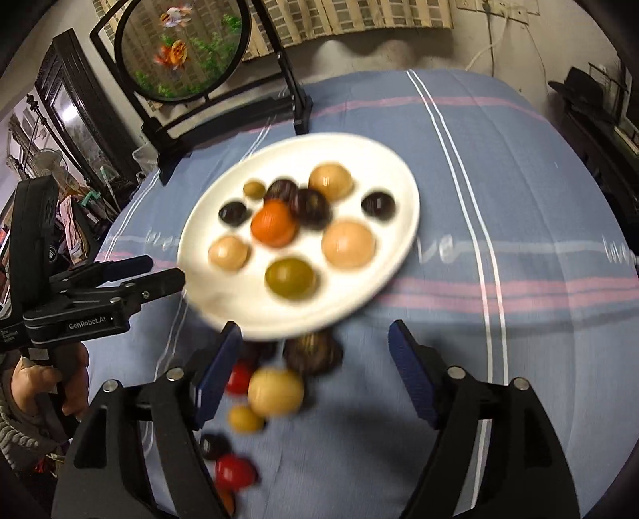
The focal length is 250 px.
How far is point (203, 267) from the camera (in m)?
0.25
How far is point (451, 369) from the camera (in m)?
0.07
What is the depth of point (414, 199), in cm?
19.2
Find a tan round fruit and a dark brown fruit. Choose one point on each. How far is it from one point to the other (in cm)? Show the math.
Tan round fruit: at (276, 391), depth: about 14.4 cm
Dark brown fruit: at (314, 351), depth: about 16.5 cm
Difference across the image: about 3.3 cm
Depth difference = 16.5 - 14.4 = 2.1 cm
Total distance = sqrt(difference across the image^2 + depth difference^2) = sqrt(3.3^2 + 2.1^2) = 3.9 cm
